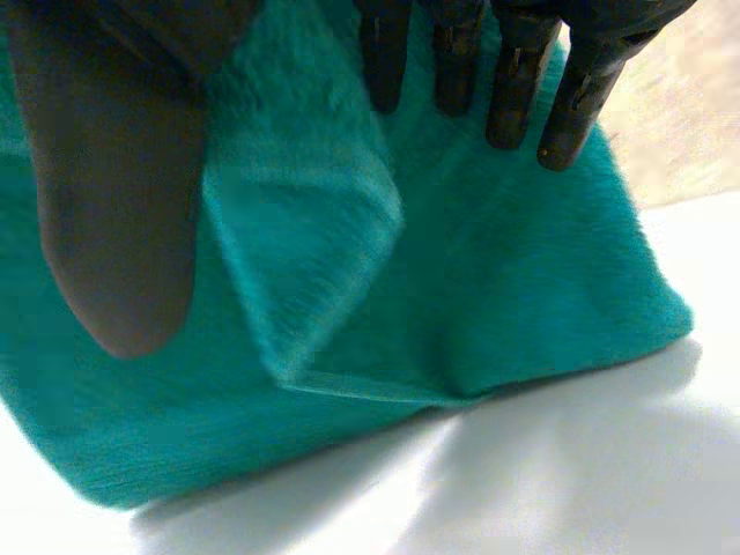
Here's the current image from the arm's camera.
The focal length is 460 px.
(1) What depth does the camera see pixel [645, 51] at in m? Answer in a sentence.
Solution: It's 0.503 m away.
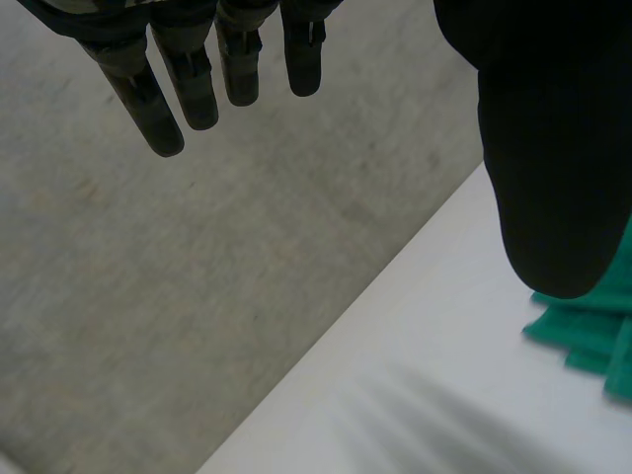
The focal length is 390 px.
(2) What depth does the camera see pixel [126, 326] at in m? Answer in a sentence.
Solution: It's 0.565 m away.
